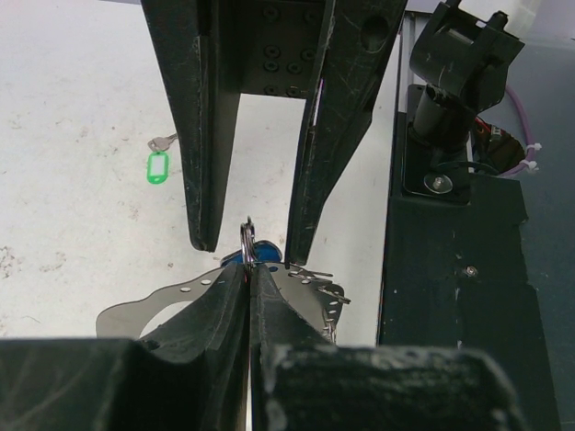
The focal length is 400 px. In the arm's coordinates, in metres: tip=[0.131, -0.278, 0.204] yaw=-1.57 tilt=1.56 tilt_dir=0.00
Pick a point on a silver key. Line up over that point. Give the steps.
Silver key: at (160, 142)
Spot straight below the gripper: (254, 406)
Error right in the image ≈ -0.120 m
Error up in the image ≈ 0.293 m
Image right, in the arm's axes = (cos(yaw), sin(yaw)) = (cos(-1.57), sin(-1.57)) = (0.001, -1.000)
Image up, in the arm's axes = (-sin(yaw), cos(yaw)) = (1.000, 0.001)
Move = error right × image right + error up × image up = -0.120 × (0.001, -1.000) + 0.293 × (1.000, 0.001) = (0.293, 0.120) m
Goal = tip + move = (0.131, -0.278) + (0.293, 0.120) = (0.424, -0.158) m
Distance to move = √(0.293² + 0.120²) = 0.317 m
Lined up already (within 0.02 m)? 0.317 ≥ 0.02, so no
